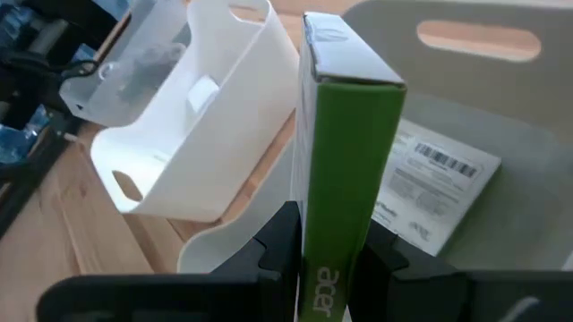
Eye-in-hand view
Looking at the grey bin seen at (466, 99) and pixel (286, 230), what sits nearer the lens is pixel (286, 230).
